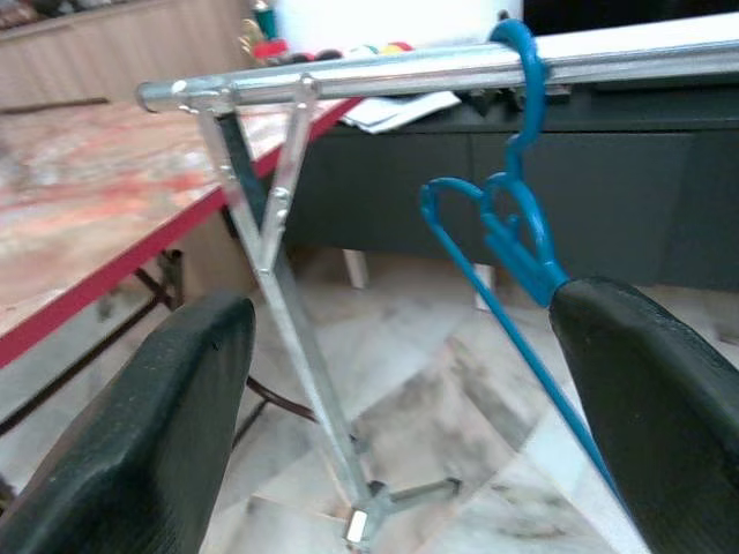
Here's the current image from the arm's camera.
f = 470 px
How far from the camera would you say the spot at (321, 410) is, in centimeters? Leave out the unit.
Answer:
49.1
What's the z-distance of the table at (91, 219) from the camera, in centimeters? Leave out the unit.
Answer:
46.5
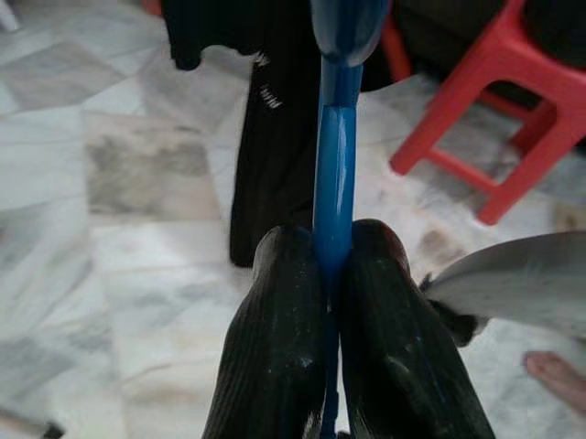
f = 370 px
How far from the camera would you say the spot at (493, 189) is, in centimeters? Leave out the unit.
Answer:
94.5
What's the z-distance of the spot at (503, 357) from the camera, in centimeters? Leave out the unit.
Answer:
88.9
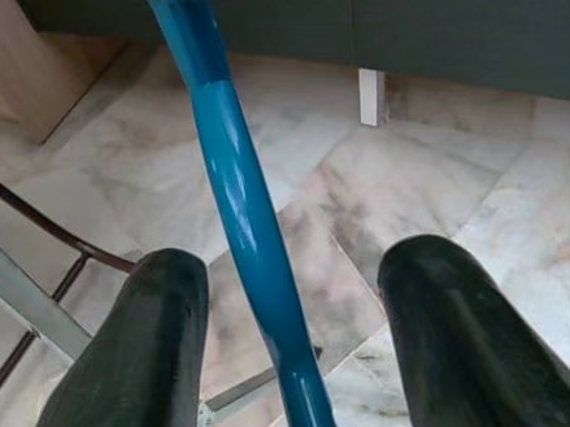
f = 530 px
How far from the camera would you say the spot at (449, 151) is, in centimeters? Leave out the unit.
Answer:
103.0
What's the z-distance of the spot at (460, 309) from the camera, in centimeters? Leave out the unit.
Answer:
7.5
